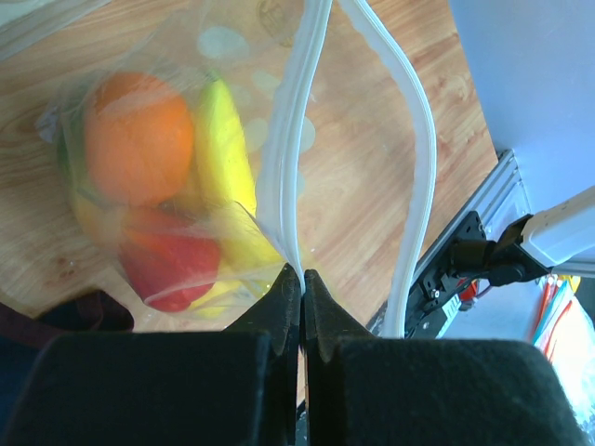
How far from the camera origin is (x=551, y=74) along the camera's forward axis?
62.8 cm

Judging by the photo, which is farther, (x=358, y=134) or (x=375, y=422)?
(x=358, y=134)

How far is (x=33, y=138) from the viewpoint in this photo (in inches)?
10.71

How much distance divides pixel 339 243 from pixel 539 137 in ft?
1.732

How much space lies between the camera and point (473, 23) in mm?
645

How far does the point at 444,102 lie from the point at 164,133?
1.747 feet

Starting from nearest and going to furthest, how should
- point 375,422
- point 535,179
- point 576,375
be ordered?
1. point 375,422
2. point 535,179
3. point 576,375

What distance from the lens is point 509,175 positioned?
75.5 cm

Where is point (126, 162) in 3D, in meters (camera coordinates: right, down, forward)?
(-0.103, -0.037, 0.210)

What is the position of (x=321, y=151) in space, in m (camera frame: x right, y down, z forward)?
(0.022, -0.091, 0.444)

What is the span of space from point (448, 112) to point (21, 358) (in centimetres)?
64.0

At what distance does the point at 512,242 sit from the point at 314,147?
0.301 meters

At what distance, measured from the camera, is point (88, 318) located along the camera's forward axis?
0.278 metres

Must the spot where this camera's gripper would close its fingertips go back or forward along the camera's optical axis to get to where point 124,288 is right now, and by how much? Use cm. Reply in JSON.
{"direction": "forward", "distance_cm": 16.1}

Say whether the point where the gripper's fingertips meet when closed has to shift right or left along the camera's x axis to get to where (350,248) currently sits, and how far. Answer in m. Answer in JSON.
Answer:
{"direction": "right", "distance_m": 0.061}

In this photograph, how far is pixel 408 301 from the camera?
541 mm

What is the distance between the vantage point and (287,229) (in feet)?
0.417

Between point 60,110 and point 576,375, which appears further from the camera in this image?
point 576,375

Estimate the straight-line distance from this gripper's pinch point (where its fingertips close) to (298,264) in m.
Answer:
0.019

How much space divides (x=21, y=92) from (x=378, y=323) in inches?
18.10

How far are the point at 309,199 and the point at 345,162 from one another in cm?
7.8

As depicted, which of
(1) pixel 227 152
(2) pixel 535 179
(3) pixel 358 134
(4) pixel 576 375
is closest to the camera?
(1) pixel 227 152

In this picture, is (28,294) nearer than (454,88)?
Yes

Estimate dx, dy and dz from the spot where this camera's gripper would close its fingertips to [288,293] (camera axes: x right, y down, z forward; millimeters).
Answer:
(-4, 2, -40)

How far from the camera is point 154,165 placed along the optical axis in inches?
8.31

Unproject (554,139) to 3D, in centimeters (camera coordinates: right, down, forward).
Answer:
(48.7, -16.8, 69.5)

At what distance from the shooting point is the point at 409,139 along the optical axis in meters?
0.549
